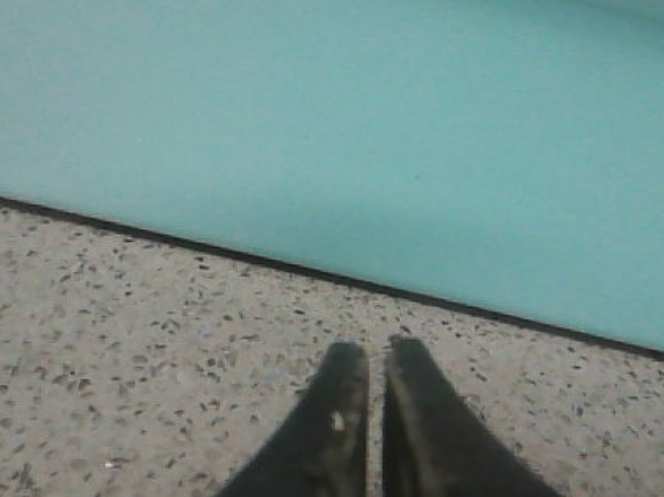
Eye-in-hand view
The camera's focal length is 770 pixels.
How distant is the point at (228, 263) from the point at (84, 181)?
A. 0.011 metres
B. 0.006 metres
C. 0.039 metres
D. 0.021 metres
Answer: C
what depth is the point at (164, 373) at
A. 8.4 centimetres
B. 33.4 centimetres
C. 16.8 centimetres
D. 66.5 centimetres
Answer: C
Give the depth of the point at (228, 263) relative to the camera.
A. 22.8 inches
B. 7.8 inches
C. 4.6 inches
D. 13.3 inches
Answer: B
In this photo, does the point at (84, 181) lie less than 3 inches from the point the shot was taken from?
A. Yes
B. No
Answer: B
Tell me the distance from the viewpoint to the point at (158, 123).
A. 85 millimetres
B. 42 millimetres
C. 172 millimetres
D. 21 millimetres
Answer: C
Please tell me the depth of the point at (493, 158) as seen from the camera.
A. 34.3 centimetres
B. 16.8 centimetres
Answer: B
